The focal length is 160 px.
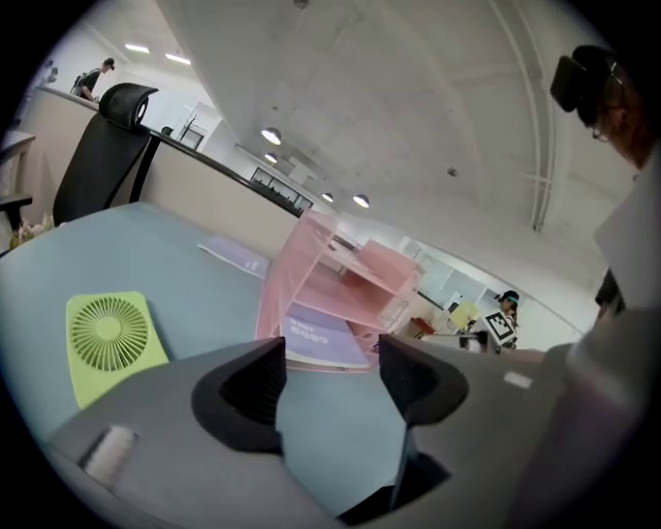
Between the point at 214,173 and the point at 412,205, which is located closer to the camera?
the point at 214,173

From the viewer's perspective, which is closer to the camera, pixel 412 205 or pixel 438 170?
pixel 438 170

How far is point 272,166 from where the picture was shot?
5.751 m

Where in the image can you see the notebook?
(322, 337)

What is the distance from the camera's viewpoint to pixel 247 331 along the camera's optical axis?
0.291 m

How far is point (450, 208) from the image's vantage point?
10.637 feet

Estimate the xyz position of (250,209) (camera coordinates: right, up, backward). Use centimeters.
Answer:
(-34.6, 22.1, -59.4)

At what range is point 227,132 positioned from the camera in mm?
3456

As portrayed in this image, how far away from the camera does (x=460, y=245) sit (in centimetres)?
281.4

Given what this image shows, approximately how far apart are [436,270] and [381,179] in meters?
3.479

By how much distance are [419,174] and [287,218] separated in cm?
402.7

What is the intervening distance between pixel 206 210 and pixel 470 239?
4.124 m

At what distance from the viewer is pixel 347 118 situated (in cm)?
276.6

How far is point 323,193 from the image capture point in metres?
6.295

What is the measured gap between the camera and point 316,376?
11.28 inches

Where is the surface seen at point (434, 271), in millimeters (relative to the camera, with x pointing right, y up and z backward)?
(3446, -340, -4676)

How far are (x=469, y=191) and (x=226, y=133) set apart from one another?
6.888 m

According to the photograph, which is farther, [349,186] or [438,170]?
[349,186]
